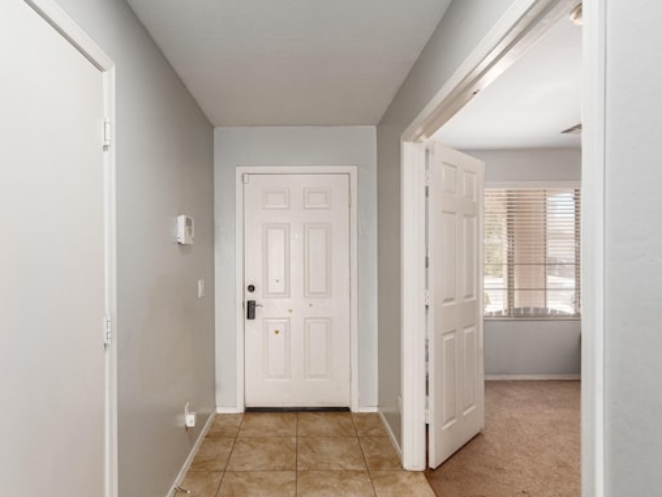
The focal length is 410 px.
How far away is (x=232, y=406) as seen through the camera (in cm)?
339

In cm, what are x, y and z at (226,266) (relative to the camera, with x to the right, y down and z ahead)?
(-89, 15, 338)

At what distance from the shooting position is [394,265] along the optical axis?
9.42ft

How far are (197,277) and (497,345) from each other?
10.7 ft

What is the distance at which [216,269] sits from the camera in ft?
11.1

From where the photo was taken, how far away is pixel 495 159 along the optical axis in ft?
14.7

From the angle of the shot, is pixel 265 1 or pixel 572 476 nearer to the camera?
pixel 265 1

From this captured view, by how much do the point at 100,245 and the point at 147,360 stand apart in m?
0.68

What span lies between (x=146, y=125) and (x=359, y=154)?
195cm

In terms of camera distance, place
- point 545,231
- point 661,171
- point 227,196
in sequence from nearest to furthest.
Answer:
point 661,171
point 227,196
point 545,231

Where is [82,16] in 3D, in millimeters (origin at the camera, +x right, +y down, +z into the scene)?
(-832, -776, 1312)

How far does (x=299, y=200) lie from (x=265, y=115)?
2.41 feet

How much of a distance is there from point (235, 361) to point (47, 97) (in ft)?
8.73

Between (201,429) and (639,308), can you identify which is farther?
(201,429)

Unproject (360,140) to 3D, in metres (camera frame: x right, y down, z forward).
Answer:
(0.23, -0.91, 3.49)

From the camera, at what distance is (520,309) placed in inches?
177

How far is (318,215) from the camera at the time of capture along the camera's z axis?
11.4 ft

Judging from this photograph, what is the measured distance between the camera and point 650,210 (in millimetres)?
815

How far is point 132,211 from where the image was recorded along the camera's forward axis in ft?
5.55

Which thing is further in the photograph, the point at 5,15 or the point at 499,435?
the point at 499,435

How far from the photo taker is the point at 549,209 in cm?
448

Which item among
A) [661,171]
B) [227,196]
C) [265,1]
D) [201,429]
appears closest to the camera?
[661,171]

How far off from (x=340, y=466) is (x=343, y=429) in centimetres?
54
